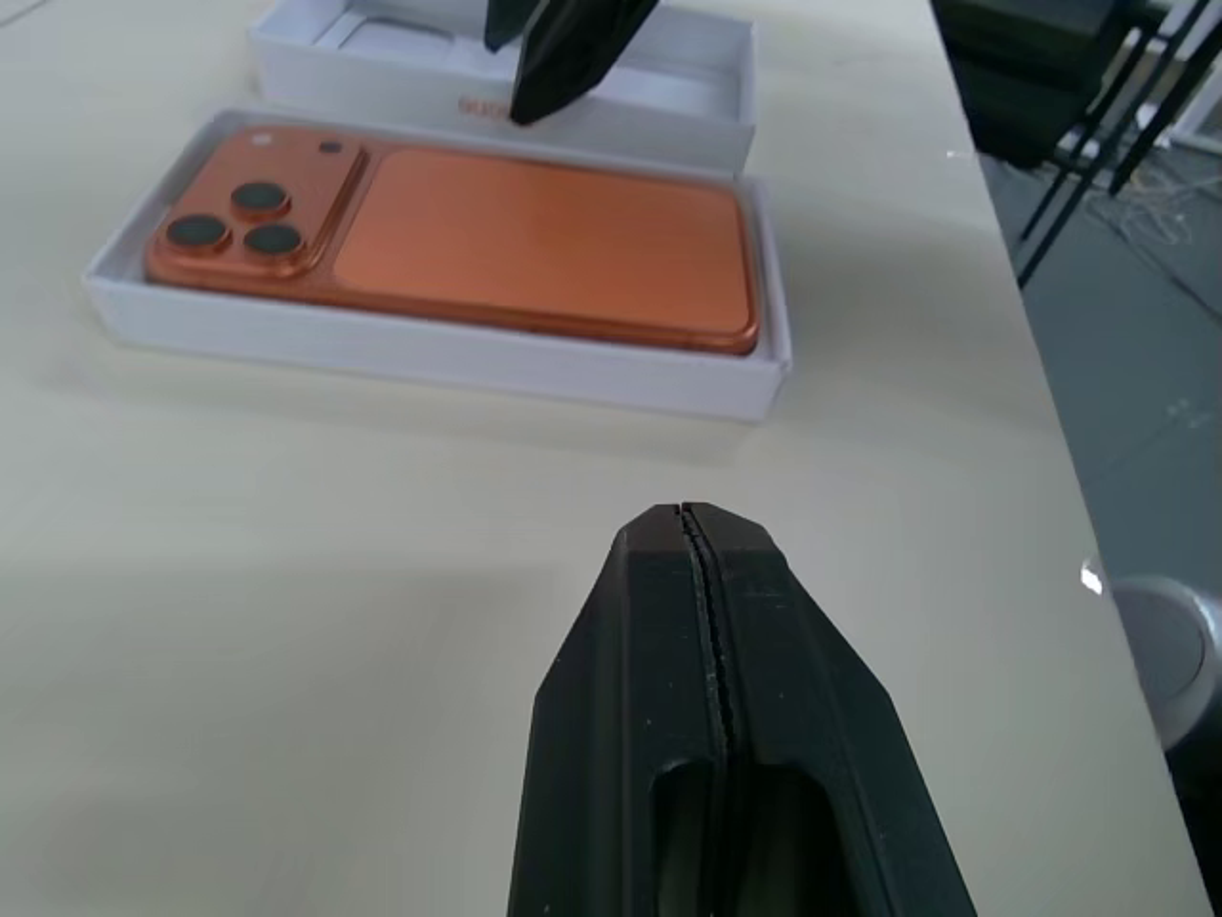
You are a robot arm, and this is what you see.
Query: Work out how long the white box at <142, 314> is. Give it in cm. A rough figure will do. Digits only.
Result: 18
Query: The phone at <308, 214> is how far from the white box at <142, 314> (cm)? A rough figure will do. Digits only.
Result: 5
